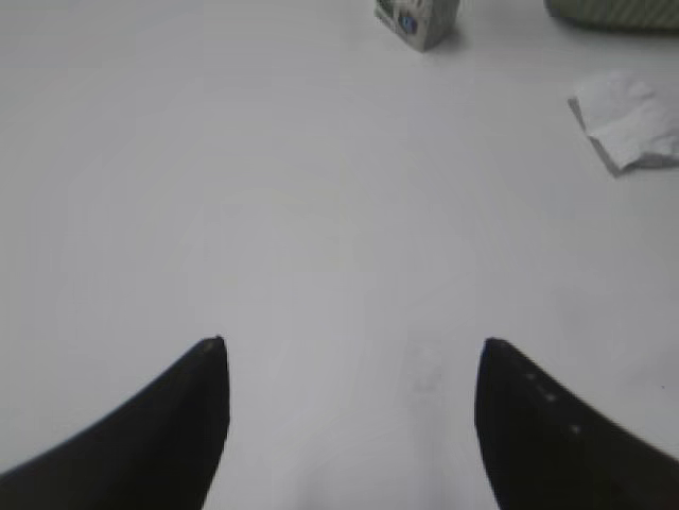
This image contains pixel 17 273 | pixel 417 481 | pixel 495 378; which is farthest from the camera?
pixel 17 273

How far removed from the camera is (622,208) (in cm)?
40.1

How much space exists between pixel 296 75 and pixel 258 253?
0.179m

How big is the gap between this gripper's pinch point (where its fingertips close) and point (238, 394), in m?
0.227

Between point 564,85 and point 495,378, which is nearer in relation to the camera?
point 495,378

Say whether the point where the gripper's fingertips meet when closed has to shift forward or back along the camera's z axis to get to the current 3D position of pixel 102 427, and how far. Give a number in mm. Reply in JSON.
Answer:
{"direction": "back", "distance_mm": 38}

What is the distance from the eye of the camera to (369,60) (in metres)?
0.475

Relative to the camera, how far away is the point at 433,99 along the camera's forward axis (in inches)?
17.87

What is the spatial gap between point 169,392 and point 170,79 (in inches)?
16.55

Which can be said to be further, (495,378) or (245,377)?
(245,377)

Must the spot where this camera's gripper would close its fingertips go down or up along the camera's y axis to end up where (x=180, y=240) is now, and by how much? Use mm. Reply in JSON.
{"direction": "up", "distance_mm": 31}

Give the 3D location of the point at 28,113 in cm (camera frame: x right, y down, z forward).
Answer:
(-26.1, -10.4, 43.6)

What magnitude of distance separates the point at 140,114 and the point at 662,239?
1.384ft

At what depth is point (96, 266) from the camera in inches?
14.51

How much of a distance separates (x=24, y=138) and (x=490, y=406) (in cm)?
44.1

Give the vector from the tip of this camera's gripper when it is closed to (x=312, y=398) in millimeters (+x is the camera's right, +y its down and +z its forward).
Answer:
(-21, 67, 207)

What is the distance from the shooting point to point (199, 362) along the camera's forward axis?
0.338ft

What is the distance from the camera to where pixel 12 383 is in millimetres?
328

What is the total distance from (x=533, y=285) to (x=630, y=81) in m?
0.232

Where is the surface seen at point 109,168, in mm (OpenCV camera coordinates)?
(-182, -55, 410)

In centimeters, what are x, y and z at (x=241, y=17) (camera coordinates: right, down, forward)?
(-9.6, -21.1, 49.9)

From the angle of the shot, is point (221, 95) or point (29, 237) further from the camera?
point (221, 95)

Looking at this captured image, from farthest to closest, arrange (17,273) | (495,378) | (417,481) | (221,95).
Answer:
(221,95)
(17,273)
(417,481)
(495,378)

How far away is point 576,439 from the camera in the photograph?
78 millimetres

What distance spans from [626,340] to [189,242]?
309mm

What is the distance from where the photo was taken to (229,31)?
48.9 cm

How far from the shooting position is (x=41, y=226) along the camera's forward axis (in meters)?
0.384
